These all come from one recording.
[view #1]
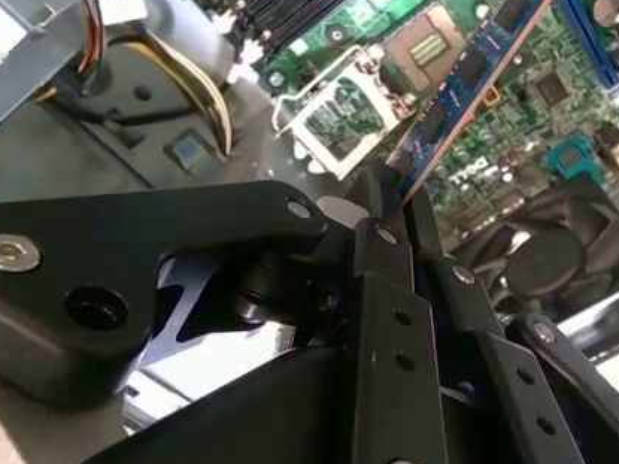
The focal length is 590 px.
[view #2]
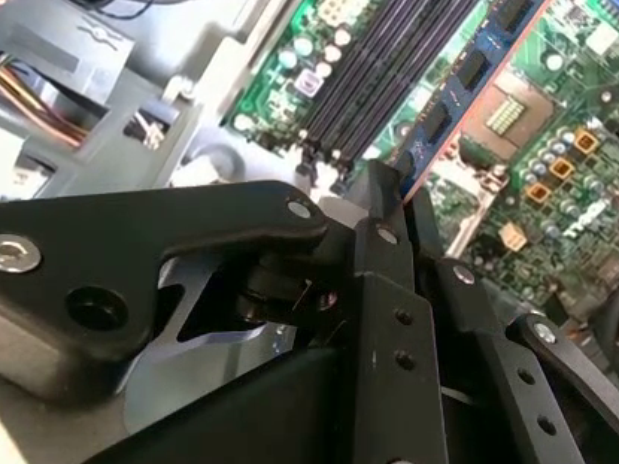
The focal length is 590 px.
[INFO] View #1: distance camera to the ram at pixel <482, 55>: 13.6 centimetres
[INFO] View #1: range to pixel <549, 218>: 31.1 centimetres
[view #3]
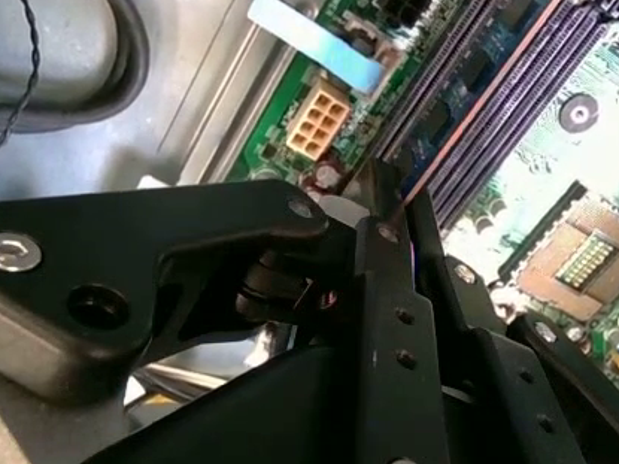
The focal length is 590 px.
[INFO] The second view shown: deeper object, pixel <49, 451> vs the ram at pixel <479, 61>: the ram at pixel <479, 61>
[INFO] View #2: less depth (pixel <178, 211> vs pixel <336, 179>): pixel <178, 211>
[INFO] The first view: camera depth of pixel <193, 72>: 34.3 centimetres
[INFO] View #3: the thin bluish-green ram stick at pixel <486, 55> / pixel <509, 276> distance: 7.8 centimetres
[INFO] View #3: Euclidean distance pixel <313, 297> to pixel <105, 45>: 11.0 centimetres
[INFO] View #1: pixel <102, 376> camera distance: 7.1 centimetres
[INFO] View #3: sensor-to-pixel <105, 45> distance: 17.6 centimetres
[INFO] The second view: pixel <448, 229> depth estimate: 34.0 centimetres
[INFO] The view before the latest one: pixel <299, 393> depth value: 7.7 centimetres
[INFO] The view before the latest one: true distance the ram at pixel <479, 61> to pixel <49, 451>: 11.9 centimetres
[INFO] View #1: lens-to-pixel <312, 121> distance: 35.4 centimetres
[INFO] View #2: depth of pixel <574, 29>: 27.5 centimetres
